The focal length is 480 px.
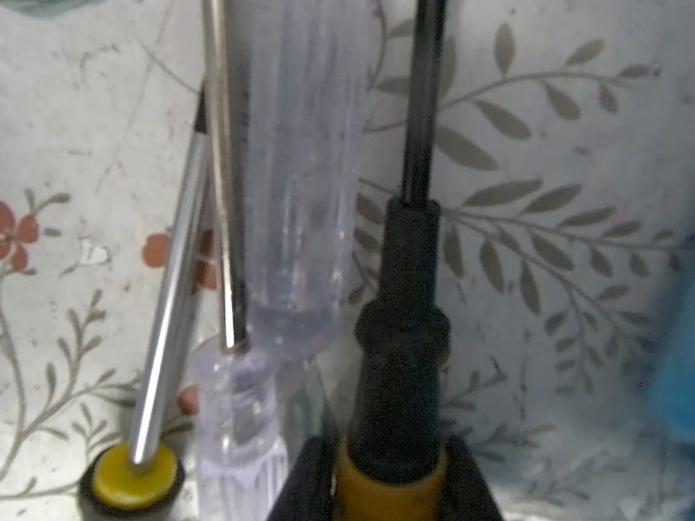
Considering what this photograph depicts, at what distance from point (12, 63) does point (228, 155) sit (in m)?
0.04

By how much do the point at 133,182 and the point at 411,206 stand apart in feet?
0.17

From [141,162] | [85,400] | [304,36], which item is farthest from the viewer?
[85,400]

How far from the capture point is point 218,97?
0.252 feet

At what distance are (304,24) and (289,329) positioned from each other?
0.148ft

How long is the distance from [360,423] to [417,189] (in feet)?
0.12

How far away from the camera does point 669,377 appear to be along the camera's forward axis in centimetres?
7.7

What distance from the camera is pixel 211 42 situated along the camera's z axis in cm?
7.4

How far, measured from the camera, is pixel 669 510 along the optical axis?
0.10m

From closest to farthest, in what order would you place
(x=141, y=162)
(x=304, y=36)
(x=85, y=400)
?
1. (x=304, y=36)
2. (x=141, y=162)
3. (x=85, y=400)

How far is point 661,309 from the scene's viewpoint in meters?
0.08

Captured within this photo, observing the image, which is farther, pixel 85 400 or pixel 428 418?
pixel 85 400

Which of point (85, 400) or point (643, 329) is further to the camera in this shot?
point (85, 400)

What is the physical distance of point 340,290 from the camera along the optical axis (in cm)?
8.0

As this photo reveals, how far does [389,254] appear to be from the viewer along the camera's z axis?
78mm

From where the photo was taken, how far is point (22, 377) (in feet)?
0.36

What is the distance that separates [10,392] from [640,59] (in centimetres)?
13.6

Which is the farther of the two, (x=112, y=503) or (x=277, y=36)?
(x=112, y=503)

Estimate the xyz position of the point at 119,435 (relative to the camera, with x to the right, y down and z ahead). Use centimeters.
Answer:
(-4.7, 3.3, 11.1)

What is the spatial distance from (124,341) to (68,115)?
42mm

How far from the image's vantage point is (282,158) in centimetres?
7.3

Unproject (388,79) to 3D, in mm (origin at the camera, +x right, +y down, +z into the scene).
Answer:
(7, -28, 75)

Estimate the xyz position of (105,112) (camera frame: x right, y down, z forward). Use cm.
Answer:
(-4.2, -2.5, 8.5)
